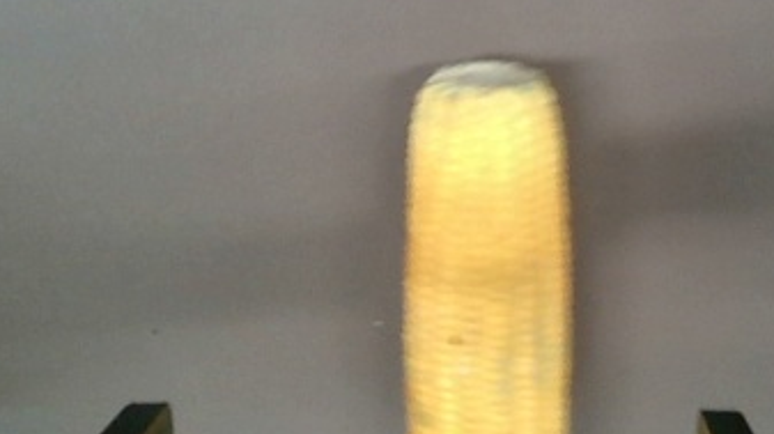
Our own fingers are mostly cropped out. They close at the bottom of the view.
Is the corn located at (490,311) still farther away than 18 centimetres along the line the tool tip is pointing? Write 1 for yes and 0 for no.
0
